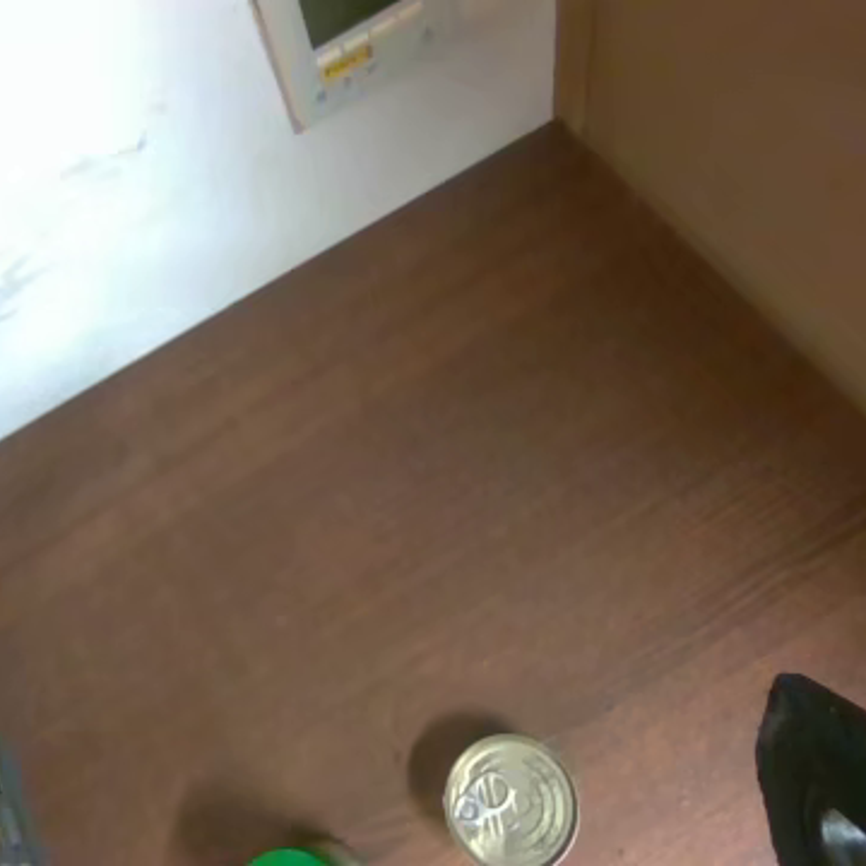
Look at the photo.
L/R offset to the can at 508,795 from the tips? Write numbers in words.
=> Right by eighty-three millimetres.
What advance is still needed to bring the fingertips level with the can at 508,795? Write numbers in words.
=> Two hundred forty-six millimetres.
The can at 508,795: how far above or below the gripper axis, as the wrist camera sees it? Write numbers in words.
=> Down by three hundred two millimetres.
